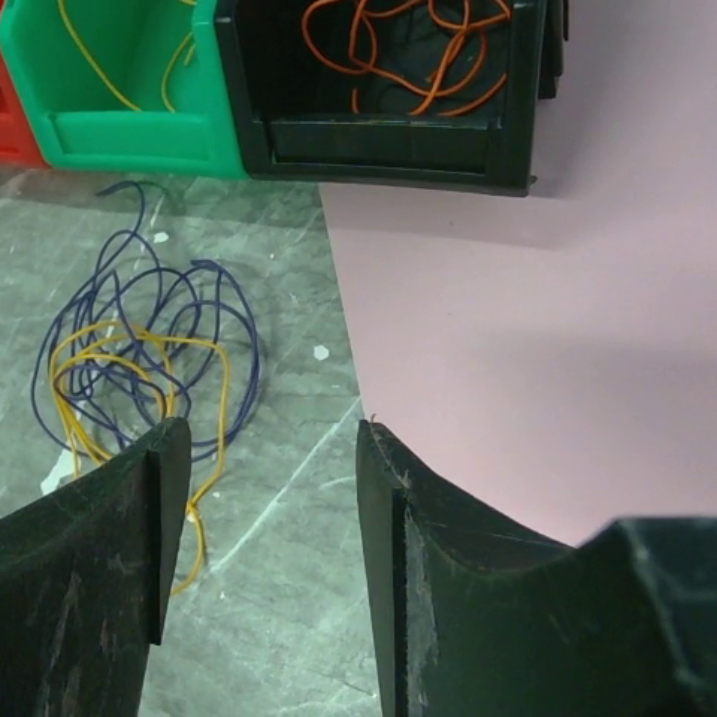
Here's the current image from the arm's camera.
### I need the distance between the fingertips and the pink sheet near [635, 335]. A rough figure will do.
16 cm

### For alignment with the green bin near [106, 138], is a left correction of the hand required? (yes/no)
yes

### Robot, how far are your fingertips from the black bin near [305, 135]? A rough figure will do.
16 cm

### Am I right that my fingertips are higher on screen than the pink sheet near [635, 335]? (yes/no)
no

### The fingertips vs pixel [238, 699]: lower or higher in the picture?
higher

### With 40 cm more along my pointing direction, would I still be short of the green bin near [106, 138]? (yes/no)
no

